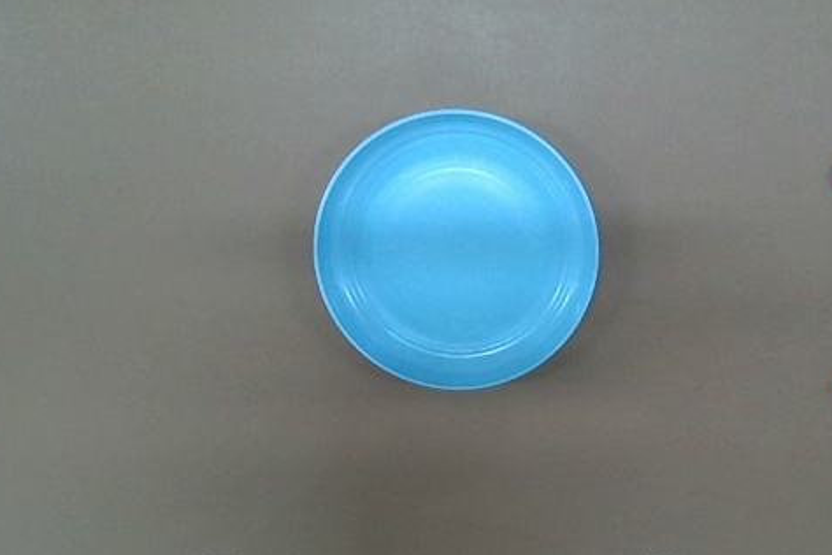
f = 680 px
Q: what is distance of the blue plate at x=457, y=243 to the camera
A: ~490 millimeters.
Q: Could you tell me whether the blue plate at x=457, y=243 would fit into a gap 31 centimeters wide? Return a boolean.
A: True
